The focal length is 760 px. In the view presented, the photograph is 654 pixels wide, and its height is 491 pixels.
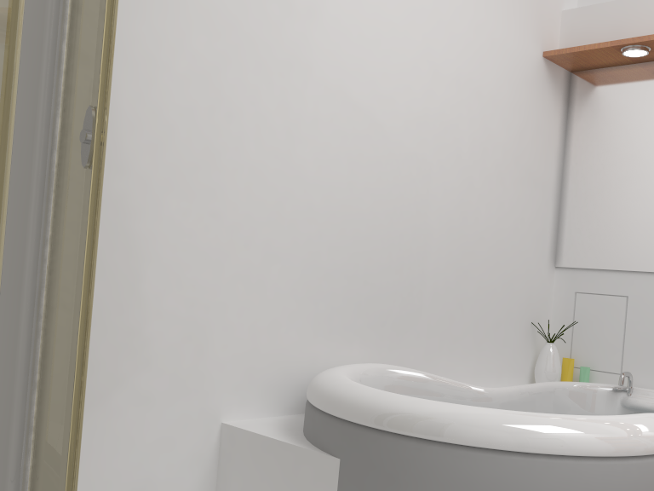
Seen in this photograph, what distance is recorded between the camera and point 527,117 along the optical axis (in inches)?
125

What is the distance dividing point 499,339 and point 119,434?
1.74 m

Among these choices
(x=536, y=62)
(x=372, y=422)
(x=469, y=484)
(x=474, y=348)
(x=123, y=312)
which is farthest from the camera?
(x=536, y=62)

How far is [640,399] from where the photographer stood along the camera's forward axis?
290 cm

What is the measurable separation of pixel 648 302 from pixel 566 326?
38 centimetres

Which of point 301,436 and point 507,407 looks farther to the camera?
point 507,407

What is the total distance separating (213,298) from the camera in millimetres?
2038

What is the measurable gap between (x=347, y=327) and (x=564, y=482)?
100cm

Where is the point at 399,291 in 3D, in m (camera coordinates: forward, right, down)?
(2.61, 0.25, 0.16)

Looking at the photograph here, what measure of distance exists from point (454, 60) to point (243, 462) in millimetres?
1636

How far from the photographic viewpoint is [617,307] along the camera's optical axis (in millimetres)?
3186

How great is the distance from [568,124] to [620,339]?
0.99 meters

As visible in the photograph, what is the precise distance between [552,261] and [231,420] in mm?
1861

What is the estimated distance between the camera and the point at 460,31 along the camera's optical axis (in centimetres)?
281

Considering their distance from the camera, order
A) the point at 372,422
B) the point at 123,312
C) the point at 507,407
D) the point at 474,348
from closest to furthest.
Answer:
the point at 372,422
the point at 123,312
the point at 507,407
the point at 474,348

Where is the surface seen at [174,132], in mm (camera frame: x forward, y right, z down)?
(1937, -387, -285)

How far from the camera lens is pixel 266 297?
2174 millimetres

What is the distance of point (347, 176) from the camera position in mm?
2401

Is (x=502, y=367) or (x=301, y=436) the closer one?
(x=301, y=436)

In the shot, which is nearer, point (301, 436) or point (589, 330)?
point (301, 436)

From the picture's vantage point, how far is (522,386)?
9.10 ft

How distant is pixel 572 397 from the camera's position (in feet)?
9.80

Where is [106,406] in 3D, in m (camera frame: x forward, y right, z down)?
(1.82, -0.53, 0.39)
